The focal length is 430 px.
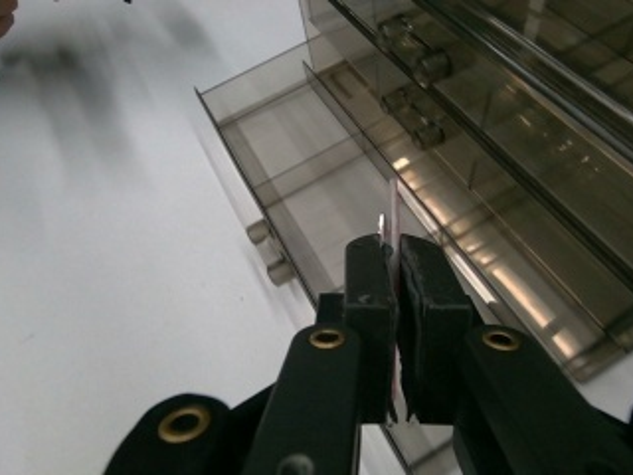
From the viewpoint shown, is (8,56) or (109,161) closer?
(109,161)

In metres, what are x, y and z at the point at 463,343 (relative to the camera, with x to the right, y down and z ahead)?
(0.024, 0.017, 0.068)

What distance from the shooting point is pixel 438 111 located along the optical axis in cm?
16.5

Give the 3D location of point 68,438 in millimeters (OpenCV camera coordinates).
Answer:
(-108, 88, 195)

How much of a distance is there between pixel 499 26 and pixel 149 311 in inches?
7.67

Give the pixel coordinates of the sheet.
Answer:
(394, 220)

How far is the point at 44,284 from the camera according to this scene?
0.240 m

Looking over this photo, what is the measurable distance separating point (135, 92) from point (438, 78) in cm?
24.3

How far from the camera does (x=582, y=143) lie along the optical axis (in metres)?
0.109

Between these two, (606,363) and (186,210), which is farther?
(186,210)

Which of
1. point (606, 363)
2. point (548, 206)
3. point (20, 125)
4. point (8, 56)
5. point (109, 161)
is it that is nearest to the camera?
point (548, 206)

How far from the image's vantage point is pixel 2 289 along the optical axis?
24.3cm

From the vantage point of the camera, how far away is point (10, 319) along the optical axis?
232mm

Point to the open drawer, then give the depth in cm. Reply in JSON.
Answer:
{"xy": [323, 189], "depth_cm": 23.6}

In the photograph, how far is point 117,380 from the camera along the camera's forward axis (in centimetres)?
20.4

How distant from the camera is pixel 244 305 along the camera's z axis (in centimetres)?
21.1

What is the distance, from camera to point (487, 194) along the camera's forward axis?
163 mm

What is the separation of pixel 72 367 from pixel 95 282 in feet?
0.146

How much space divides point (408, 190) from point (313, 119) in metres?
0.081
